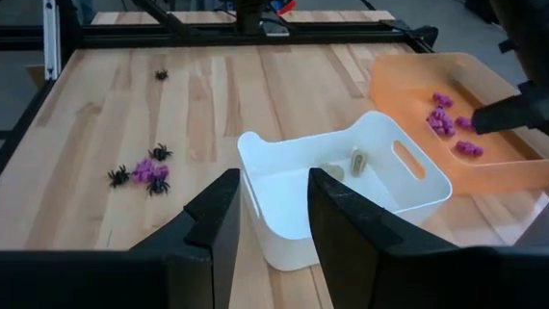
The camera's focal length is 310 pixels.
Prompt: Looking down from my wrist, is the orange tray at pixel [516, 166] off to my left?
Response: No.

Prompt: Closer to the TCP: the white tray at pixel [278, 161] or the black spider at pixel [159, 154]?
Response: The white tray.

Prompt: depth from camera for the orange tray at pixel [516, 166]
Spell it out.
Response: Thirty-six centimetres.

